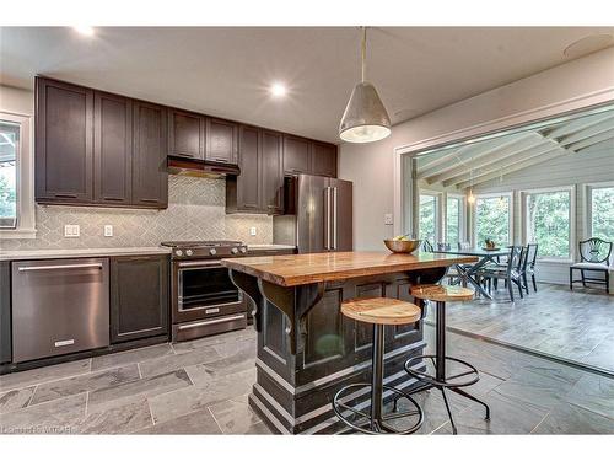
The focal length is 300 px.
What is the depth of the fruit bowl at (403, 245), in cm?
222.3
